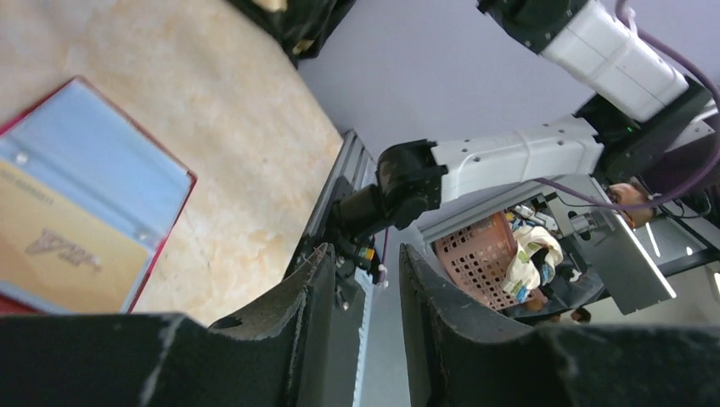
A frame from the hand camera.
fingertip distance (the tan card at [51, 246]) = 0.16 m.
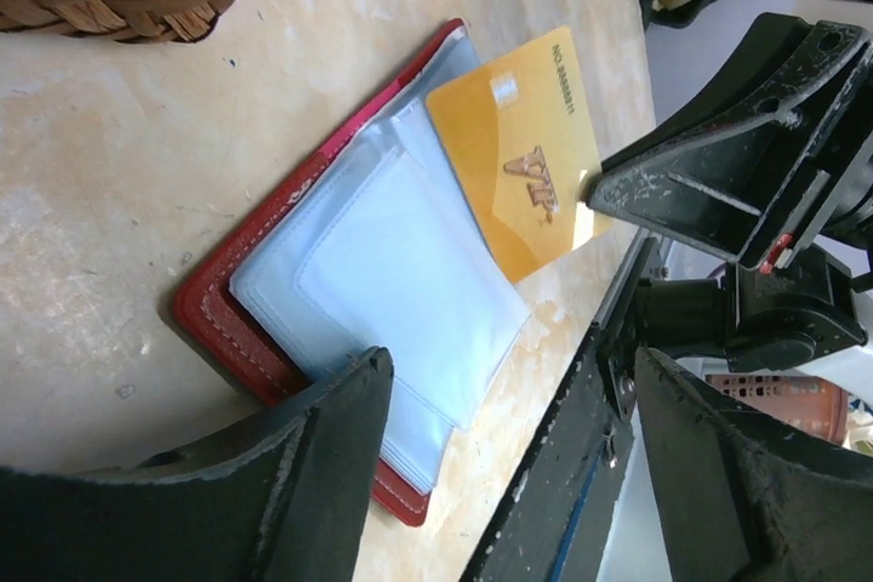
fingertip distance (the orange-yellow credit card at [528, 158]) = 0.08 m.
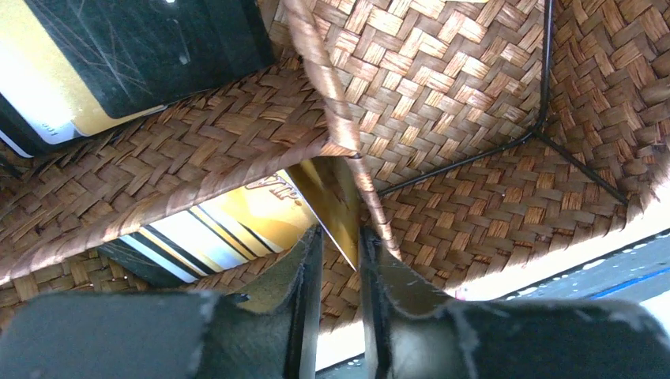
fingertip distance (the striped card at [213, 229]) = 0.09 m.
